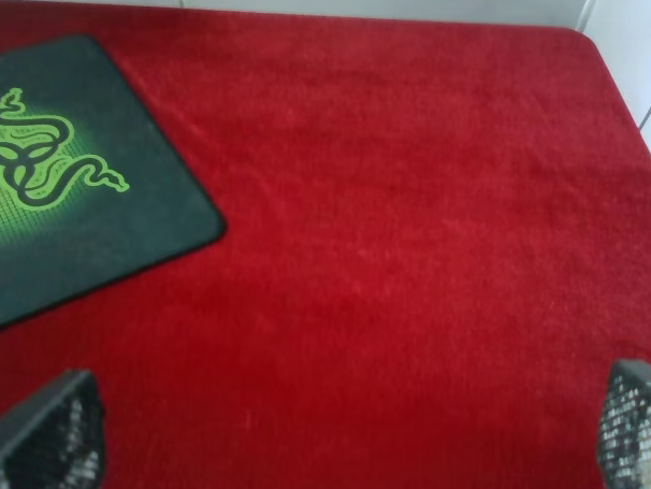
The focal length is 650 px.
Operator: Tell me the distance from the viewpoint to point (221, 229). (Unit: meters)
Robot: about 0.467 metres
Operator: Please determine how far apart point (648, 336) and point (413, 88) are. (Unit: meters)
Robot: about 0.284 metres
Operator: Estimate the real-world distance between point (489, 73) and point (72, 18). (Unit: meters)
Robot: about 0.387 metres
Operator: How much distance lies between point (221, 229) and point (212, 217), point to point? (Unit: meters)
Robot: about 0.013 metres
